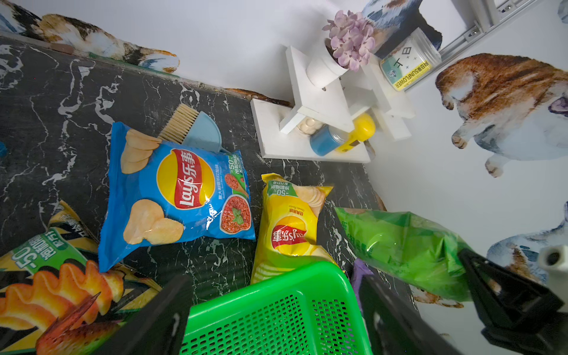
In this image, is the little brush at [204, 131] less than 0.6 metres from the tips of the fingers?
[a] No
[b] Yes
[b] Yes
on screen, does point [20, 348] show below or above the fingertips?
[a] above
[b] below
[b] below
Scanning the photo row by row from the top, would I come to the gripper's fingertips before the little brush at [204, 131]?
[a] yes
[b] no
[b] no
